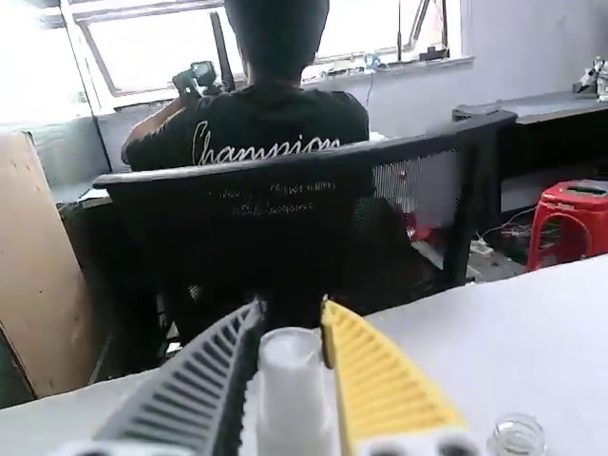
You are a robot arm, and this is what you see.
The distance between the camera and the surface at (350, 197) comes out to 0.531 meters.
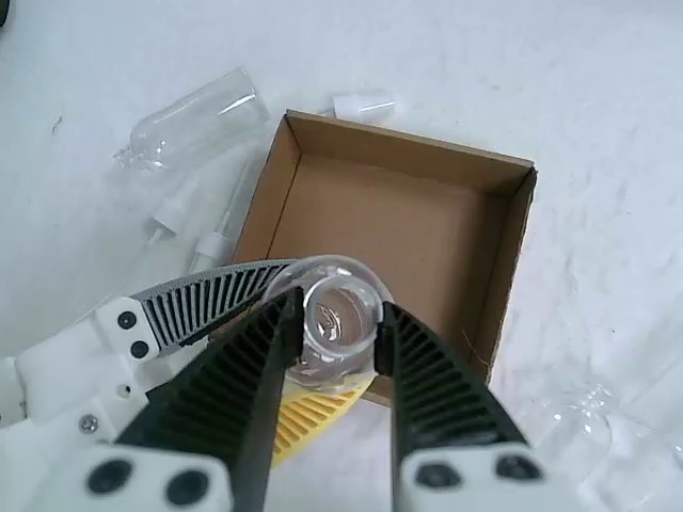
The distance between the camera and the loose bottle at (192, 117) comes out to 0.366 meters.
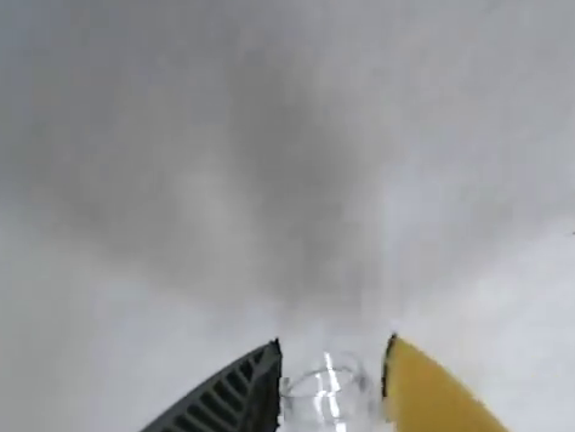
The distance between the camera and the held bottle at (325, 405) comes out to 0.144 meters.
